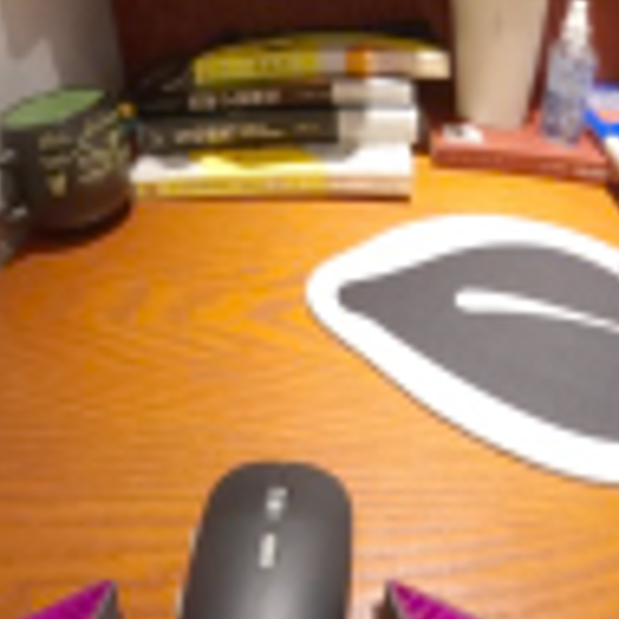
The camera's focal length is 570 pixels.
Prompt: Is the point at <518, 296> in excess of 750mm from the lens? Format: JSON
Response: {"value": false}

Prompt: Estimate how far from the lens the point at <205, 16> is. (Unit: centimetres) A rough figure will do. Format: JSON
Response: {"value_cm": 54}

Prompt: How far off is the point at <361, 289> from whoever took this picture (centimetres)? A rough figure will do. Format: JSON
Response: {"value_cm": 33}

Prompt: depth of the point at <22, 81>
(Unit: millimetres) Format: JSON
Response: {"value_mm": 390}

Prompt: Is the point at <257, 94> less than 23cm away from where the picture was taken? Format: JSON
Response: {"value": false}

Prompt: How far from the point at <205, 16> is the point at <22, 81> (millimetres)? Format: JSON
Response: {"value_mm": 232}

